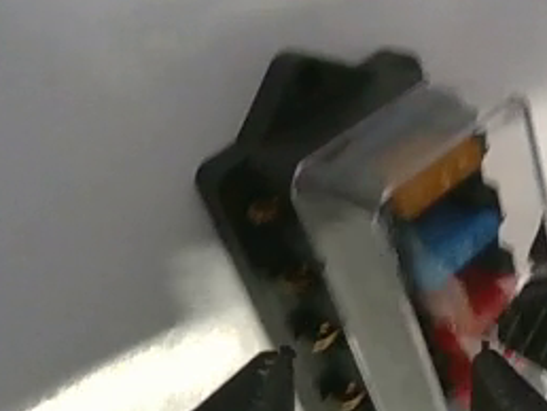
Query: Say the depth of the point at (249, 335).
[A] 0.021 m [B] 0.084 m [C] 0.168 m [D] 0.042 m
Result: [C] 0.168 m
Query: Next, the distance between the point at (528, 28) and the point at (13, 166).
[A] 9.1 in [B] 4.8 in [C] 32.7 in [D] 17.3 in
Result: [B] 4.8 in
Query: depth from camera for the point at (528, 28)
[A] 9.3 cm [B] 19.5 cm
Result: [B] 19.5 cm
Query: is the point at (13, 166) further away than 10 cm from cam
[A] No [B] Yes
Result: [B] Yes
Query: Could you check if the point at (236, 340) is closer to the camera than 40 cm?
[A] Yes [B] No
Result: [A] Yes
